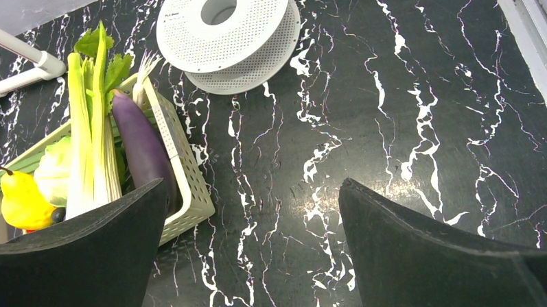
the basket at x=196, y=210 forward distance from tips along the approach axis (centimetres) ... 7.8
the spool forward distance from tips along the approach axis (centimetres) ... 29.2
the eggplant forward distance from tips along the approach axis (centimetres) ... 12.9
the eggplant side-to-side offset from the jaws (centimetres) ... left 12.0
lateral correction for the basket (centimetres) ... left 6.4
gripper lateral delta to the spool (centimetres) ... left 3.0
